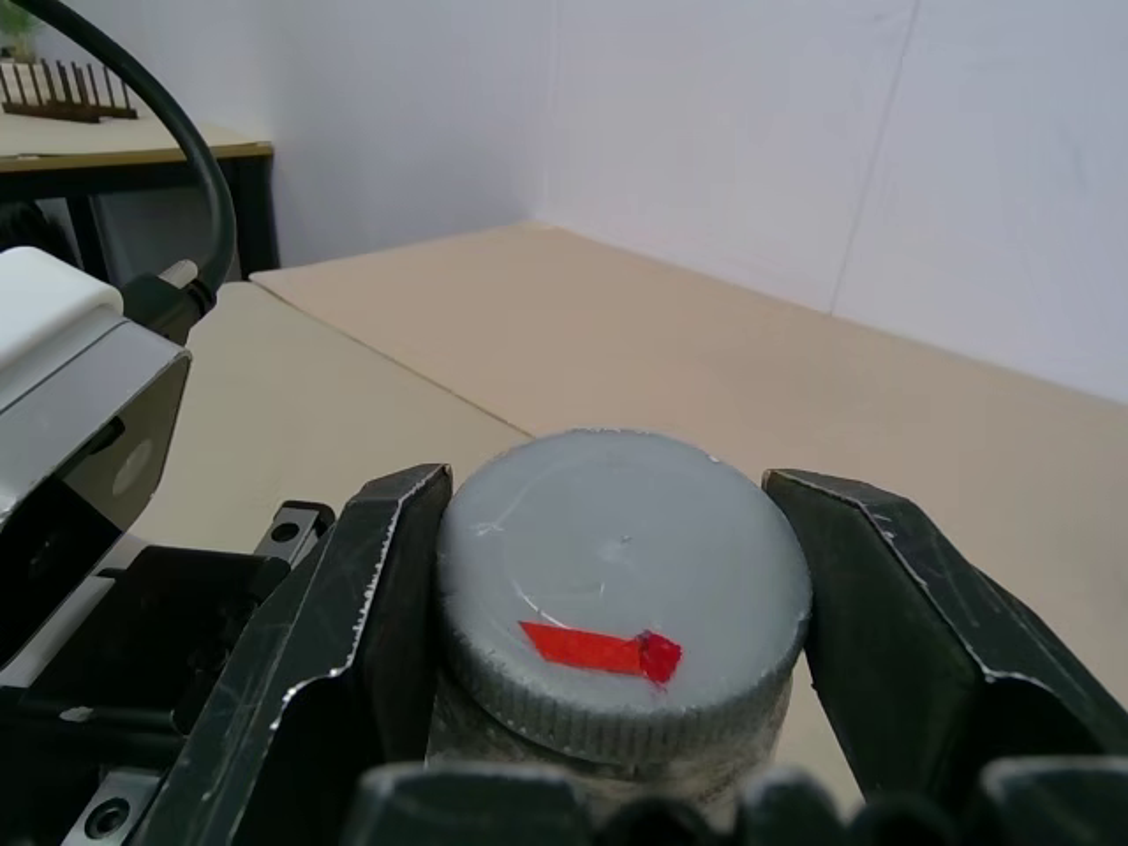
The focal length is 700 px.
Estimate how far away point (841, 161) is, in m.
0.625
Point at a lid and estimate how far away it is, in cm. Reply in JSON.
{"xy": [619, 575], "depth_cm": 7.9}
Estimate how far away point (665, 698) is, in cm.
6.9
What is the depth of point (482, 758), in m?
0.078
